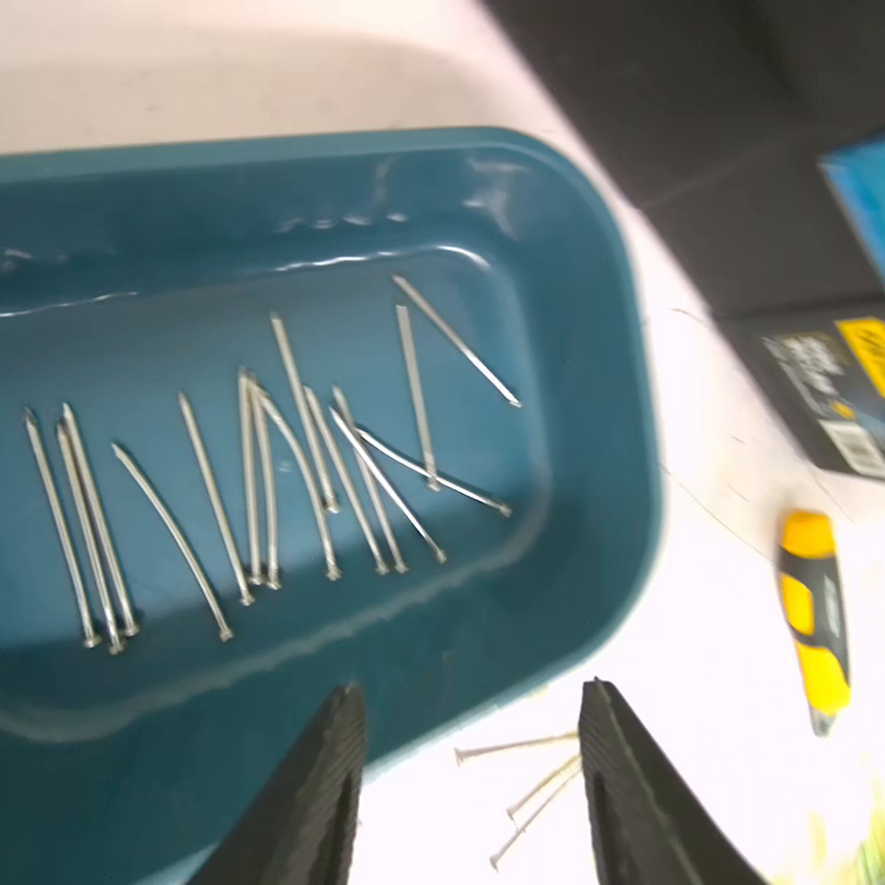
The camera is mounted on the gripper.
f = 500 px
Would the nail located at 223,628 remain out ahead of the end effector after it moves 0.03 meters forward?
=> Yes.
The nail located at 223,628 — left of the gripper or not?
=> Yes.
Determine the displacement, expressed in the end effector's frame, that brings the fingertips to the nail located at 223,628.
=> Left by 0.090 meters, down by 0.054 meters, forward by 0.069 meters.
